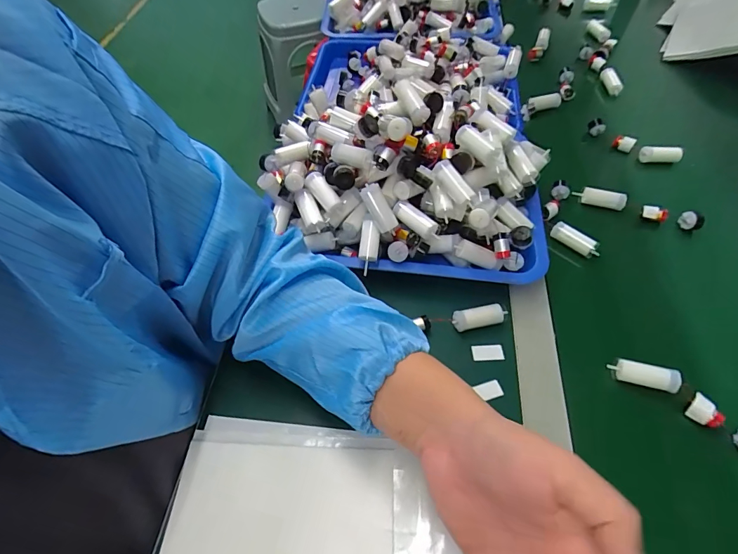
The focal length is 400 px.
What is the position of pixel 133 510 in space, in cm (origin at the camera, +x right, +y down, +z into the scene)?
(-17.2, 17.0, 29.5)

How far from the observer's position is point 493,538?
24.4cm

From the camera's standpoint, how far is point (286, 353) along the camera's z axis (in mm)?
325

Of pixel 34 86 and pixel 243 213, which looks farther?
pixel 243 213

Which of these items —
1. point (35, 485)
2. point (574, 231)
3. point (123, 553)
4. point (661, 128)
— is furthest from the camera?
point (661, 128)

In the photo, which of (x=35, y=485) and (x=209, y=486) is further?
(x=209, y=486)

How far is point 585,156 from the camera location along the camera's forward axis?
0.62 m

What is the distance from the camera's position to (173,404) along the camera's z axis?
1.021ft

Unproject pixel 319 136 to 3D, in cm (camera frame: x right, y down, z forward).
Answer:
(-5.6, -16.2, 46.4)

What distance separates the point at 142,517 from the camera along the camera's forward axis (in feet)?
1.01

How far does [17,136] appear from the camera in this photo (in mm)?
179

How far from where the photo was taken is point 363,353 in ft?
0.94

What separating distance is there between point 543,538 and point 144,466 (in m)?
0.27

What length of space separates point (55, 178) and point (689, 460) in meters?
0.54

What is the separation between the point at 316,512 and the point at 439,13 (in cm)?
82.4

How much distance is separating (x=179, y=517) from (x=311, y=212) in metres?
0.30

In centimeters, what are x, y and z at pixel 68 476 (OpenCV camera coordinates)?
(-17.4, 11.5, 23.4)

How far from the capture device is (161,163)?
25.9 cm

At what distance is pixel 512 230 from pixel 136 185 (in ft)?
1.19

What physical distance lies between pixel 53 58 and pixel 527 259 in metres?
0.41

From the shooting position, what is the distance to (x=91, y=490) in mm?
253

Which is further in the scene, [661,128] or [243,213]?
[661,128]

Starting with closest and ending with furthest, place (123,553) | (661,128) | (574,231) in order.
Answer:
1. (123,553)
2. (574,231)
3. (661,128)
